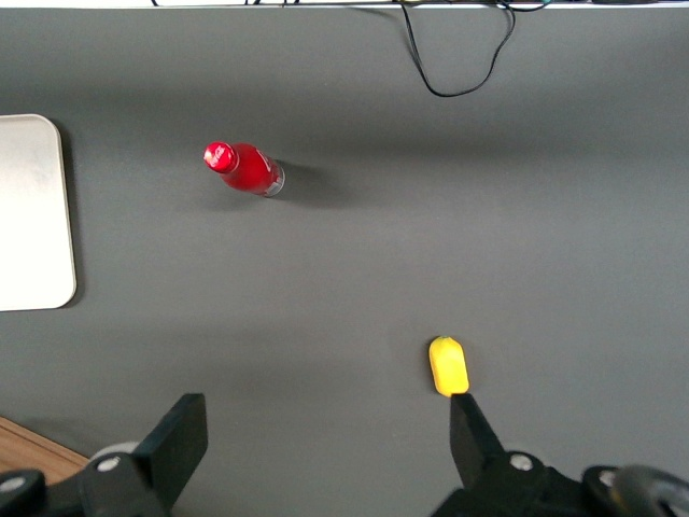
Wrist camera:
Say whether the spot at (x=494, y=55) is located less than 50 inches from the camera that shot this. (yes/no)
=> Yes.
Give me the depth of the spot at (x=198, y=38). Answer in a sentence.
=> The camera is separated from the spot at (x=198, y=38) by 22.9 inches.
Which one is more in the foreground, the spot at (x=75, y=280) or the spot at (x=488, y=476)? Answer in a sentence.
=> For the spot at (x=75, y=280) versus the spot at (x=488, y=476), closer to the camera is the spot at (x=488, y=476).
